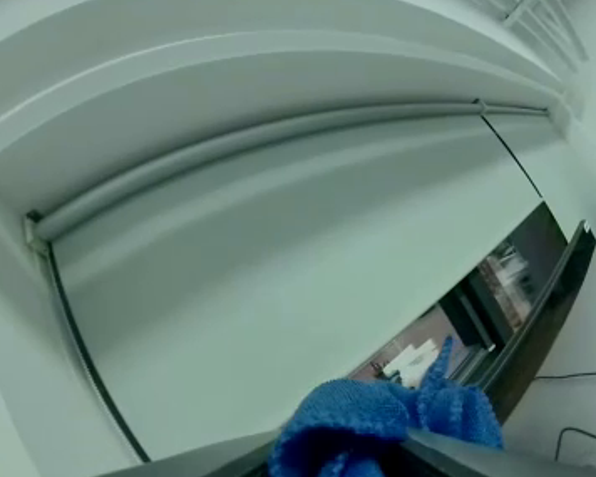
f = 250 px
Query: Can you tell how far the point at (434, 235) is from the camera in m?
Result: I'd estimate 0.651 meters.
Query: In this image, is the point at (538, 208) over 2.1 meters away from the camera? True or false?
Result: False.
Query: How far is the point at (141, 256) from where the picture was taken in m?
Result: It's roughly 0.480 meters from the lens.
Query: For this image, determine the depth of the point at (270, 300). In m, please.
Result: Somewhere near 0.485 meters.
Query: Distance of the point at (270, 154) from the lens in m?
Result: Maybe 0.655 meters.
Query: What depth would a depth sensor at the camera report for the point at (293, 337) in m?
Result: About 0.459 meters.
